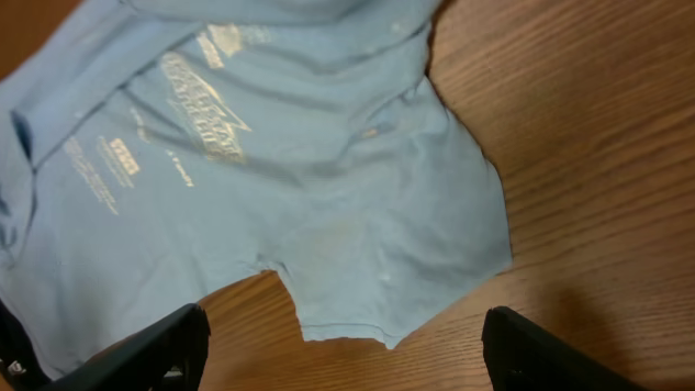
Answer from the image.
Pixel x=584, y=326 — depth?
0.261 m
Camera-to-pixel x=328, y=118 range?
0.284 m
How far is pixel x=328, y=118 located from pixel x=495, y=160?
0.129 m
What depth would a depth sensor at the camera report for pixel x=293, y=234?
0.326 m
